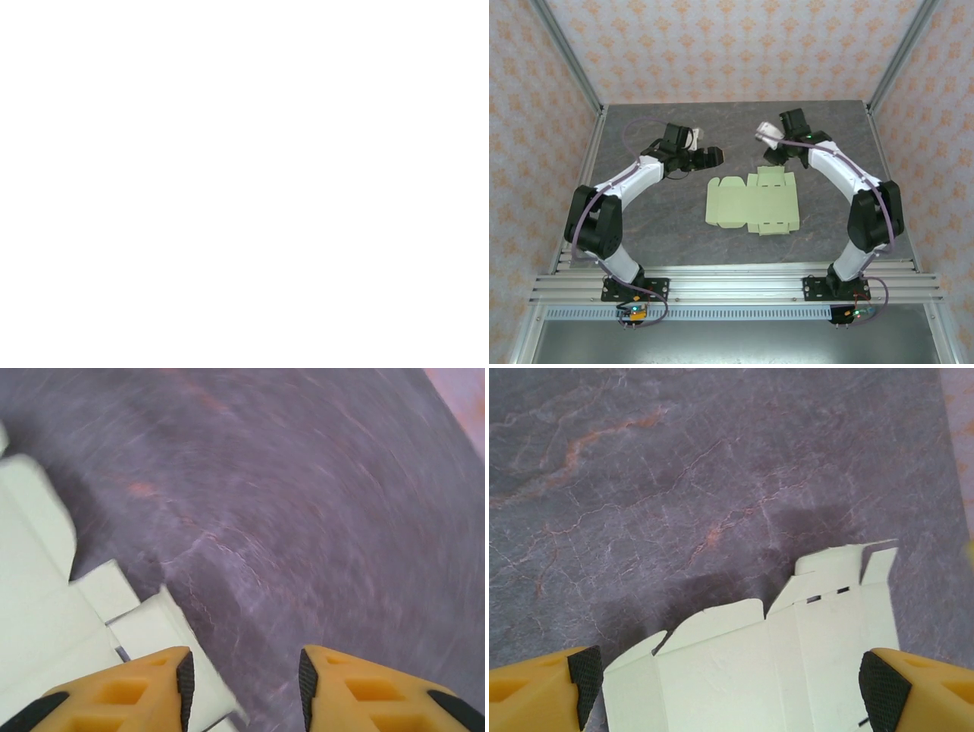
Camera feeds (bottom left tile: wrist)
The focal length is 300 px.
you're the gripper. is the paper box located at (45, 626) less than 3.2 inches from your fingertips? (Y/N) N.
